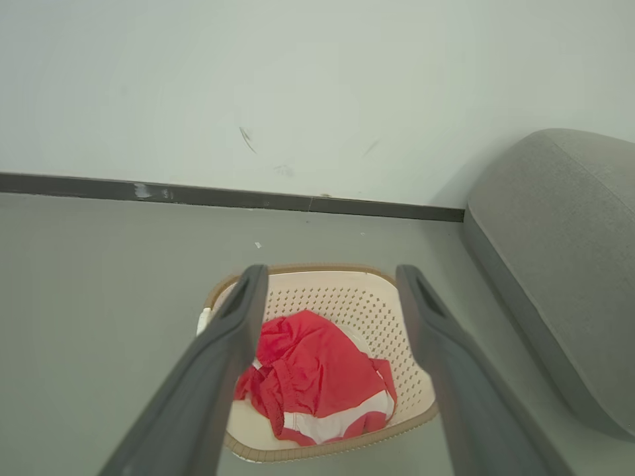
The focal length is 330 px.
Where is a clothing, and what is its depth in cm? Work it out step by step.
Location: (319, 389)
Edge pixels: (280, 438), (349, 338)
Size in pixels = √((349 − 280)² + (438 − 338)²) = 121 px
Actual size ≈ 16.6 cm
Depth = focal length × actual size / size in pixels = 330 × 16.6 / 121 = 45.3 cm
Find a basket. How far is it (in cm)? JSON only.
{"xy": [346, 291], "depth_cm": 50.1}
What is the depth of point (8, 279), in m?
0.471
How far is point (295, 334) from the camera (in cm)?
48.0
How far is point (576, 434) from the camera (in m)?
0.545
